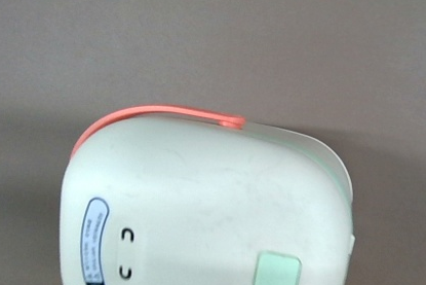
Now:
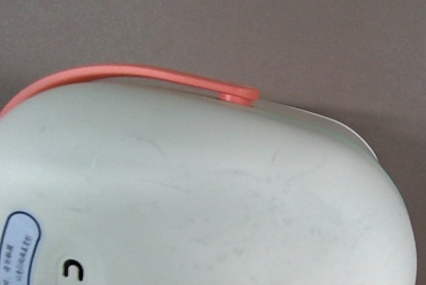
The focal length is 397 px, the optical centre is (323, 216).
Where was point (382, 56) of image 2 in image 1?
[347, 86]
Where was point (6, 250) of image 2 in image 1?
[87, 223]
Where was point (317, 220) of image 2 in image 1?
[278, 197]
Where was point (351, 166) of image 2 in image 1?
[299, 163]
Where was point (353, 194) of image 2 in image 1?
[300, 181]
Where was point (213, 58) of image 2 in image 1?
[219, 93]
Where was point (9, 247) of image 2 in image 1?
[89, 221]
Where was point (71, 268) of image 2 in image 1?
[126, 233]
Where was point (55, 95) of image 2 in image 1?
[119, 126]
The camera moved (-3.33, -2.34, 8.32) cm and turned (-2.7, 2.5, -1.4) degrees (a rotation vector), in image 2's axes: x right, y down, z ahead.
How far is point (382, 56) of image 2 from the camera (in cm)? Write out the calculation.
In image 1: (347, 86)
Lens distortion: small
Without the rotation = (347, 86) rotated by (2.7, -2.5, 1.4) degrees = (333, 66)
Shift in x = 333 - 382 = -49 px
Pixels from centre = 333 - 323 = 10 px
Depth = (focal length * move right - pixels from centre * move ahead) / shift = (397 * (-3.33) - 10 * 8.32) / (-49) = (-1322.01 - 83.2) / (-49) = -1405.21 / (-49) = 28.7 cm
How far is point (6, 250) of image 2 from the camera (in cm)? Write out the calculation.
In image 1: (87, 223)
Lens distortion: too large to triangulate
Depth ~ 14.8 cm
